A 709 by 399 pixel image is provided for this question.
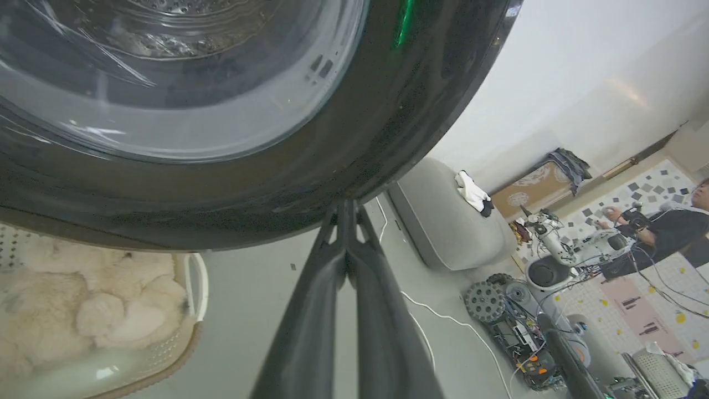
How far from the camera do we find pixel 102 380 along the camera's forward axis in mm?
328

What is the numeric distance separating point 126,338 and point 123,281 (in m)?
0.07

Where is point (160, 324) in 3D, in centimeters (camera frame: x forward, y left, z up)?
(35.5, 26.1, -17.9)

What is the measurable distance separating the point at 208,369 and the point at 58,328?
0.26 meters

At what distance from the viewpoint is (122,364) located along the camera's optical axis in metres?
0.34

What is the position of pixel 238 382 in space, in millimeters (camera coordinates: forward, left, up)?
(494, 215, -357)

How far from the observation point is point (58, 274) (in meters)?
0.31

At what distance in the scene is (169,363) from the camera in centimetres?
34.9

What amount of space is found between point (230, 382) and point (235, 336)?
0.08 m

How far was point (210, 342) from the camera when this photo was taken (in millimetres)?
502

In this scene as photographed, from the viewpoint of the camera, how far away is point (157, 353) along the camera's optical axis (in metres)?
0.36

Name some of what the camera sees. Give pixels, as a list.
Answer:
- person [664,233]
- grey cushion [449,221]
- door [276,183]

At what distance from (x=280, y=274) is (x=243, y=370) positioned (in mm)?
241

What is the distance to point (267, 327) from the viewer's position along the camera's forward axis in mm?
601

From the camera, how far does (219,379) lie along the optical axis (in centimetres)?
47.6
